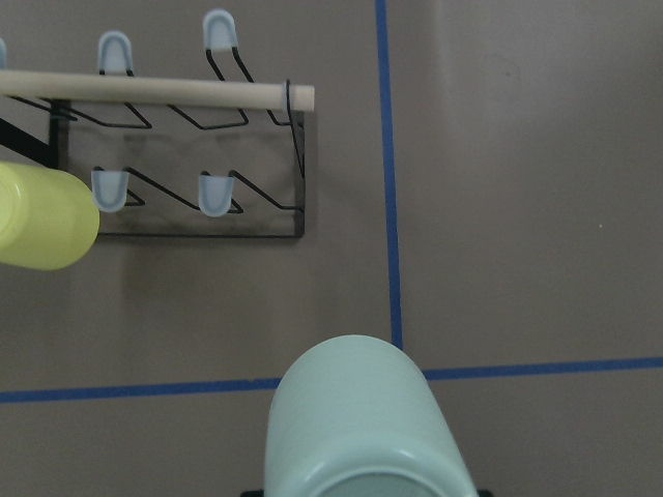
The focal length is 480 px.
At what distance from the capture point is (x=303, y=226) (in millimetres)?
444

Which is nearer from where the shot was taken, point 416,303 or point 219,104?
point 219,104

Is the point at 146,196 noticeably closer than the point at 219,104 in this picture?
No

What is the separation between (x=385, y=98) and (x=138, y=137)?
234 mm

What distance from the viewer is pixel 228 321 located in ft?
1.437

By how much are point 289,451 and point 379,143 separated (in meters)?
0.363

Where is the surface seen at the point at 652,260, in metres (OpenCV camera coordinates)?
(0.304, 0.009, 0.454)

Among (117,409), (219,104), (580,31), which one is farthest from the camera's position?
(580,31)

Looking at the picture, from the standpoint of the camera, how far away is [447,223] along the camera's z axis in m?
0.451

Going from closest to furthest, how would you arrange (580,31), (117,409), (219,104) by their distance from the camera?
(219,104), (117,409), (580,31)

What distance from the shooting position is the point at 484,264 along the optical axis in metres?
0.449

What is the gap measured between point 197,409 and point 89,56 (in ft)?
1.129

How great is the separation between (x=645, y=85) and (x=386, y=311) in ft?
1.102

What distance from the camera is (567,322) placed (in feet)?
1.470

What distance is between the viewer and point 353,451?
12.1cm

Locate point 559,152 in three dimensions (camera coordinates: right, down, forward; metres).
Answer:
(0.218, -0.094, 0.459)

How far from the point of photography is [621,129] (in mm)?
462

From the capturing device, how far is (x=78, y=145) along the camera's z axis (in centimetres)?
44.4

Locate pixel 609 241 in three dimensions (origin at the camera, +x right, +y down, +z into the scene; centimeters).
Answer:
(26.3, -0.8, 45.4)

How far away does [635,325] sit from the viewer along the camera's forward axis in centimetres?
45.0

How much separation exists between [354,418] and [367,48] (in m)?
0.408

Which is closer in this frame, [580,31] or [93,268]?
[93,268]

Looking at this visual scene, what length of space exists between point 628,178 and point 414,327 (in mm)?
251
